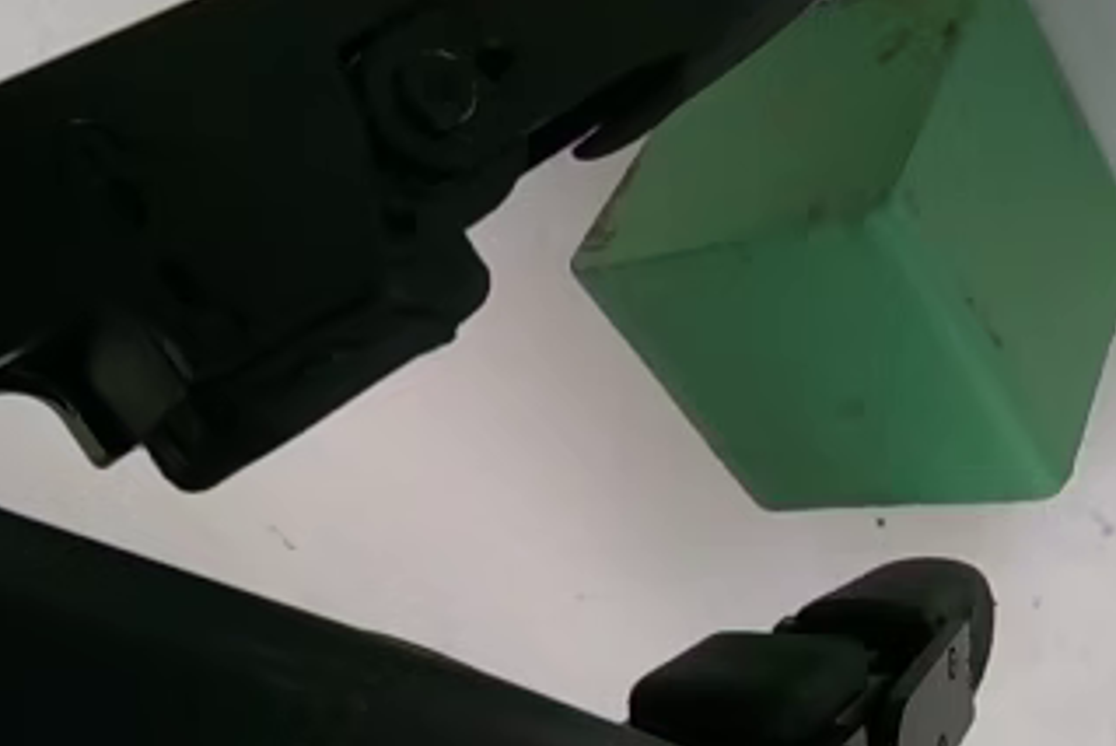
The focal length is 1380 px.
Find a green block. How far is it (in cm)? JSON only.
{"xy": [869, 253], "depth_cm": 14.5}
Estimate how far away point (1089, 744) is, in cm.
30.8
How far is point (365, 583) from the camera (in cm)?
44.3
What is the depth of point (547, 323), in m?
0.279
